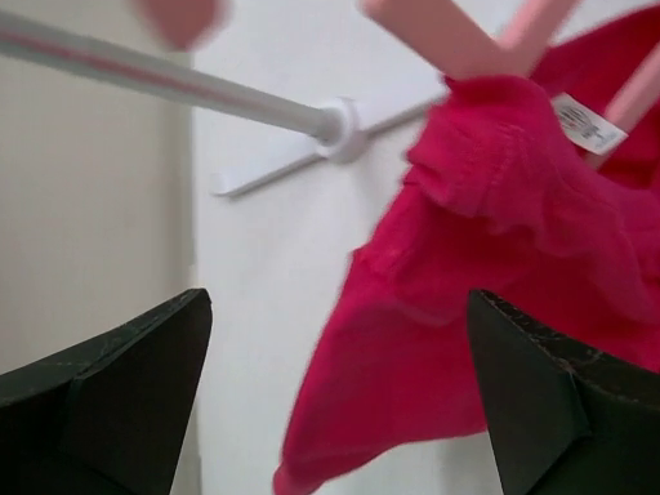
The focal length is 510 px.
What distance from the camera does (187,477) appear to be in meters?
0.63

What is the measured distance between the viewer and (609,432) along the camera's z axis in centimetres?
6.4

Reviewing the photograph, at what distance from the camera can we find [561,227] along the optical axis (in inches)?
7.08

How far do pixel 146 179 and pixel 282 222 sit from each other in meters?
0.22

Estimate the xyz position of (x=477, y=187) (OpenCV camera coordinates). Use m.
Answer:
(0.045, -0.018, 0.151)

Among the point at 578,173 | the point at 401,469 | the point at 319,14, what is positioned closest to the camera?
the point at 578,173

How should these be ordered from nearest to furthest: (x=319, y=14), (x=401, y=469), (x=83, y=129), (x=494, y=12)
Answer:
(x=494, y=12) → (x=401, y=469) → (x=319, y=14) → (x=83, y=129)

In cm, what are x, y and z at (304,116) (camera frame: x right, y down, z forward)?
(-2.1, -11.1, 42.8)

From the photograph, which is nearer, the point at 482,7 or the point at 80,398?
the point at 80,398

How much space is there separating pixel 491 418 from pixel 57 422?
94 mm

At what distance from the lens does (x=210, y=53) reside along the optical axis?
0.64 meters

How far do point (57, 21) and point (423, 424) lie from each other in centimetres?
59.9

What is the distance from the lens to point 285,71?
54.8cm

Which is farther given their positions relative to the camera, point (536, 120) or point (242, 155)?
point (242, 155)

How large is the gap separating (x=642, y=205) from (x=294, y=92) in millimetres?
381

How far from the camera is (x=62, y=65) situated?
0.28 m

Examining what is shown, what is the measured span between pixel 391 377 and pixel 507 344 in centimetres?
11.6

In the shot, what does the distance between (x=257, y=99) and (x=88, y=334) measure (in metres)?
0.35

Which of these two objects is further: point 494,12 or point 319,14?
point 319,14

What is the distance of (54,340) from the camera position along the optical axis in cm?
54.1

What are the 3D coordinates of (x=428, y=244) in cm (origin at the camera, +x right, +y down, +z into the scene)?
(3.4, -0.1, 17.2)

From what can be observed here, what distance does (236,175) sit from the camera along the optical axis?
563 mm

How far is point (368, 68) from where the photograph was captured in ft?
1.55
